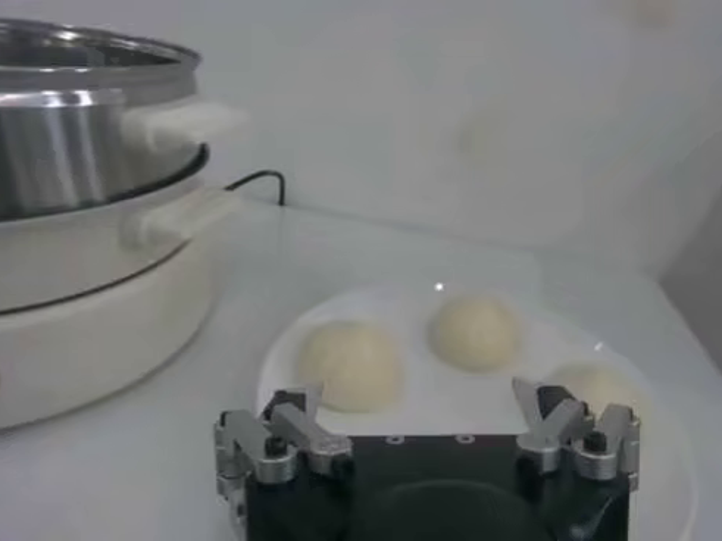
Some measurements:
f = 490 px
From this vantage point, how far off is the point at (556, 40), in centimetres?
53.5 centimetres

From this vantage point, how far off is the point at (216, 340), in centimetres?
44.2 centimetres

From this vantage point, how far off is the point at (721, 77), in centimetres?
51.6 centimetres

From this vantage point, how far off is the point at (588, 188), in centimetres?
59.4 centimetres

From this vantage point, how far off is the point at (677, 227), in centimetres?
59.1 centimetres

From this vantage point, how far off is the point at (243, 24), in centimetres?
60.8 centimetres

